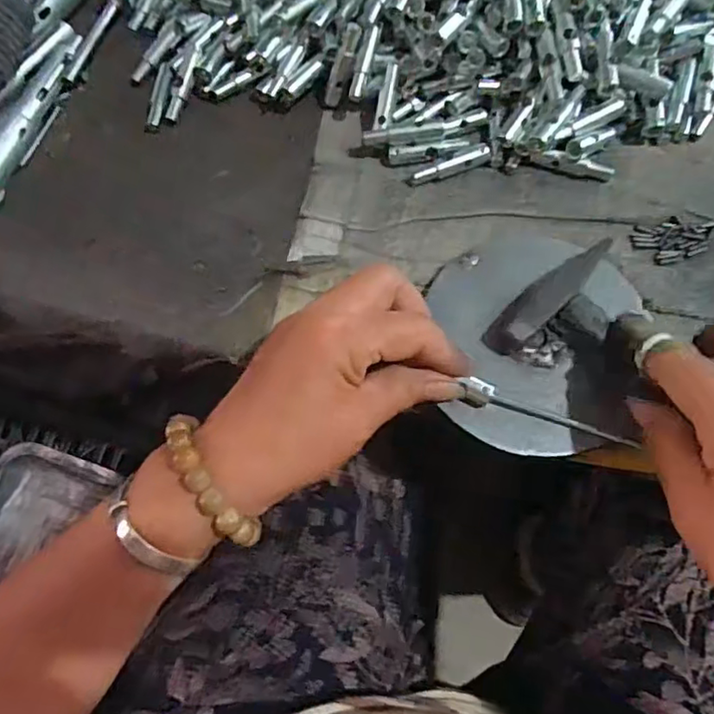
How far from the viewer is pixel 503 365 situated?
327mm

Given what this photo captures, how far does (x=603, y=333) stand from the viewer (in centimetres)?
31.1

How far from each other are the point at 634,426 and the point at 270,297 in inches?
8.16

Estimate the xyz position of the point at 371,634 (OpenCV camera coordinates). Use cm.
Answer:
(0.9, 18.4, 40.4)

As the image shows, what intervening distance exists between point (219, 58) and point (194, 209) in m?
0.112

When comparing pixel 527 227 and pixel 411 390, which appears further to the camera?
pixel 527 227

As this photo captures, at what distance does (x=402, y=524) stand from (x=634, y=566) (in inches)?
5.93

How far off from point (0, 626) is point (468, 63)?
39.0 cm

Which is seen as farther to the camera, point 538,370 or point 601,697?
point 601,697

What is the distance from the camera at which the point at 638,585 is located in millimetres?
388

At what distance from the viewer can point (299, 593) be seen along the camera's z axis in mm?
395

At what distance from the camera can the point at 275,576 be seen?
1.315 feet

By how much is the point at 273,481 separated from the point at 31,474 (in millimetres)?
526

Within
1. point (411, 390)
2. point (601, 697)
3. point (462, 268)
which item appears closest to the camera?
point (411, 390)

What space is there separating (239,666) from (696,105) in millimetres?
454

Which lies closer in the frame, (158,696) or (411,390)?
(411,390)

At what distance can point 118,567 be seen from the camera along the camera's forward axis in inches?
10.42

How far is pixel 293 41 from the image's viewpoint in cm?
39.7

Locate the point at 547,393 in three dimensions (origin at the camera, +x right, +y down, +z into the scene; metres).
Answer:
(0.100, 0.019, 0.320)

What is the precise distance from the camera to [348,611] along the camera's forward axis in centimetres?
39.7

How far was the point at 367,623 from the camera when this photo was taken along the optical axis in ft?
1.322

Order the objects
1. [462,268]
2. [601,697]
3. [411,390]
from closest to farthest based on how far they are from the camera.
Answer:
1. [411,390]
2. [462,268]
3. [601,697]

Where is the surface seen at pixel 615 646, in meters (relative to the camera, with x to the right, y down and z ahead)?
(0.163, 0.183, 0.386)
